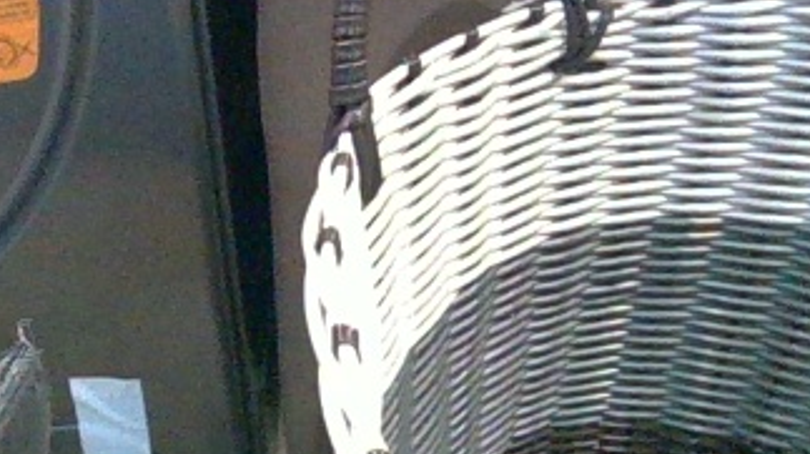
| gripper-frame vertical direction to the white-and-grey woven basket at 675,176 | Down |
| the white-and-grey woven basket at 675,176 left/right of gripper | Right |
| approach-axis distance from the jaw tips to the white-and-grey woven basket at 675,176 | 280 mm |
